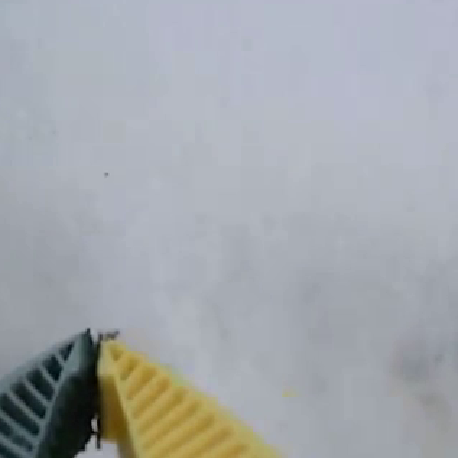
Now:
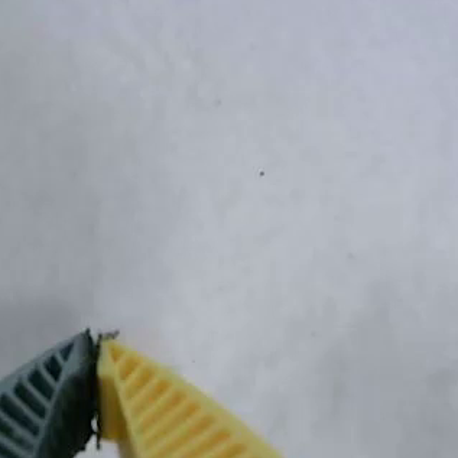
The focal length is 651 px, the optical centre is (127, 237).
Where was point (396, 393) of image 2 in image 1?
[280, 316]
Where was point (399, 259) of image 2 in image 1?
[246, 203]
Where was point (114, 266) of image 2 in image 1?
[6, 285]
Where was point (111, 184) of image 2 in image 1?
out of view
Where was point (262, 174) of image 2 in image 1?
[109, 172]
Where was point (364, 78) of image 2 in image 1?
[170, 71]
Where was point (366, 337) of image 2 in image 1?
[238, 276]
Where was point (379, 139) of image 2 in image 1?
[197, 114]
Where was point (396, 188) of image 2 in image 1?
[225, 147]
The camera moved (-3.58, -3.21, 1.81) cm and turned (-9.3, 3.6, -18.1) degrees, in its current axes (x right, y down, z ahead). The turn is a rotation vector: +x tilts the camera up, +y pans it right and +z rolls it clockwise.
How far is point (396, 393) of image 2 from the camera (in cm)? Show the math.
Match in image 1: (280, 316)
Lens distortion: small
Corrected for the turn = (280, 316) rotated by (9.3, -3.6, 18.1) degrees = (222, 248)
Shift in x = 222 - 396 = -174 px
Pixels from centre = 222 - 127 = 95 px
Depth = (focal length * move right - pixels from centre * move ahead) / shift = (651 * (-3.58) - 95 * 1.81) / (-174) = (-2330.58 - 171.95) / (-174) = -2502.53 / (-174) = 14.4 cm
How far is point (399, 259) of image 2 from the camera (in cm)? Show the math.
Match in image 1: (246, 203)
Lens distortion: small
Corrected for the turn = (246, 203) rotated by (9.3, -3.6, 18.1) degrees = (228, 131)
Shift in x = 228 - 399 = -171 px
Pixels from centre = 228 - 127 = 101 px
Depth = (focal length * move right - pixels from centre * move ahead) / shift = (651 * (-3.58) - 101 * 1.81) / (-171) = (-2330.58 - 182.81) / (-171) = -2513.39 / (-171) = 14.7 cm
